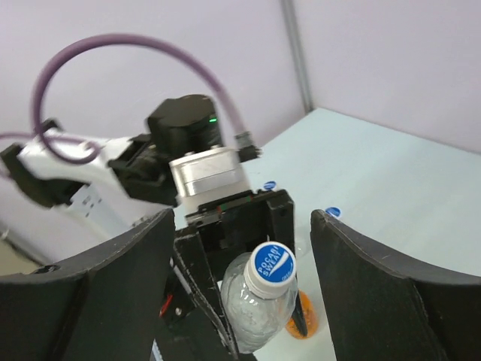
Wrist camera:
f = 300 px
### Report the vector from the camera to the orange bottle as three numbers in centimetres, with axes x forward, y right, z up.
(52.0, 12.3, -24.1)

